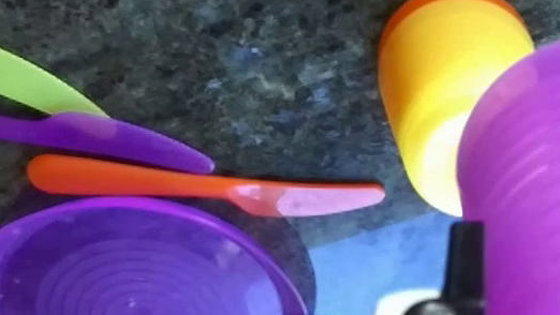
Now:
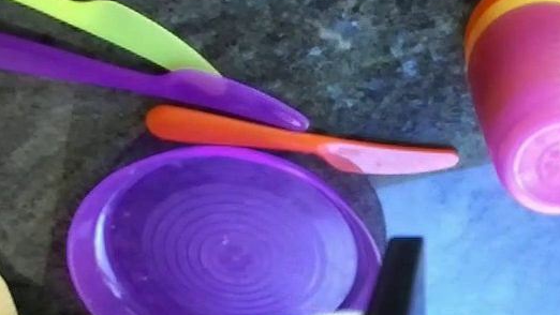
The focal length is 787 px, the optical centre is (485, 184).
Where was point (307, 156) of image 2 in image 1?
[216, 202]
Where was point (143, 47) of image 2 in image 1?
[15, 90]
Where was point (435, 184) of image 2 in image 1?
[362, 224]
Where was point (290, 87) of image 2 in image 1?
[189, 125]
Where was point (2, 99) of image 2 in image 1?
out of view
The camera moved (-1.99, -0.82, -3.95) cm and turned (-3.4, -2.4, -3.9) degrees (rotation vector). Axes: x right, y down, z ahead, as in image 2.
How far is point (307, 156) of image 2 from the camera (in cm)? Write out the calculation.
Match in image 1: (216, 202)
Lens distortion: small
Corrected for the turn = (216, 202) rotated by (3.4, 2.4, 3.9) degrees = (253, 138)
Disparity in x = 253 - 307 = -54 px
Pixels from centre = 253 - 485 = -232 px
Depth = (focal length · move right - pixels from centre · move ahead) / disparity = (787 · (-1.99) - (-232) · (-3.95)) / (-54) = (-1566.13 - 916.4) / (-54) = -2482.53 / (-54) = 46.0 cm
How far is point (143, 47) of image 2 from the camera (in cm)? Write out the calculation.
Match in image 1: (15, 90)
Lens distortion: small
Corrected for the turn = (15, 90) rotated by (3.4, 2.4, 3.9) degrees = (63, 15)
Disparity in x = 63 - 143 = -80 px
Pixels from centre = 63 - 485 = -422 px
Depth = (focal length · move right - pixels from centre · move ahead) / disparity = (787 · (-1.99) - (-422) · (-3.95)) / (-80) = (-1566.13 - 1666.9) / (-80) = -3233.03 / (-80) = 40.4 cm
